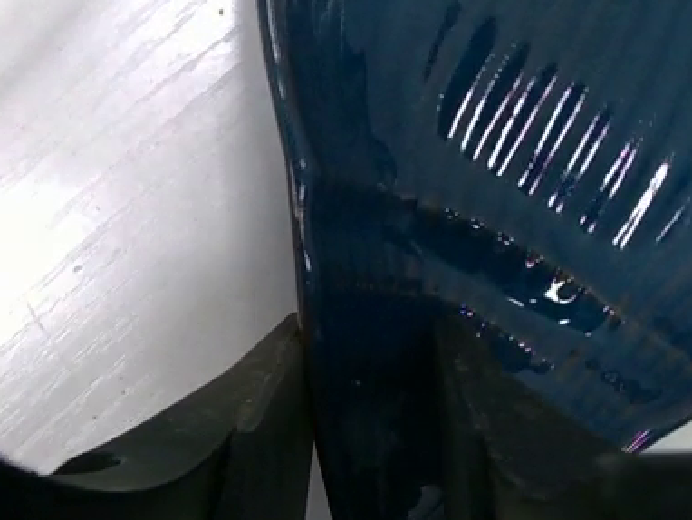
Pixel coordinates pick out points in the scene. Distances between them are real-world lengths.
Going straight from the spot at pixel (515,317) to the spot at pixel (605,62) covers 62 millimetres.
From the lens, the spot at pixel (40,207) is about 142 millimetres away.
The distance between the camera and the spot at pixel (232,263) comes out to 150 millimetres.
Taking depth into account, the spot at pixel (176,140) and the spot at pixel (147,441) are 77 millimetres apart.
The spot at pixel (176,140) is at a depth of 147 millimetres.
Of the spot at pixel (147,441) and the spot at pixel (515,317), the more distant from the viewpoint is the spot at pixel (515,317).
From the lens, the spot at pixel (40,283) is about 143 millimetres away.
